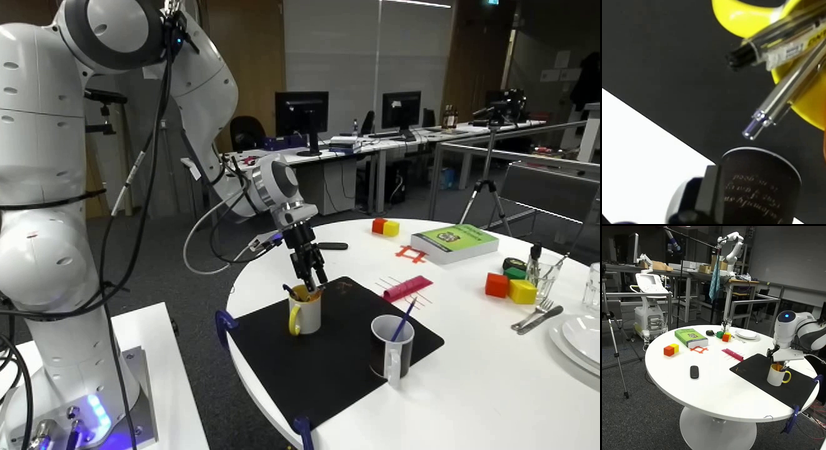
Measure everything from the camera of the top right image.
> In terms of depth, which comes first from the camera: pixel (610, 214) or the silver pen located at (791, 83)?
the silver pen located at (791, 83)
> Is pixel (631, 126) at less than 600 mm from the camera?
yes
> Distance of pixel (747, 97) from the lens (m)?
0.324 m
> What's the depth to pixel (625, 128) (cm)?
42.4 cm
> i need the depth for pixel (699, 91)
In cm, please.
34.0 cm
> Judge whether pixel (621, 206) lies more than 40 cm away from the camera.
yes
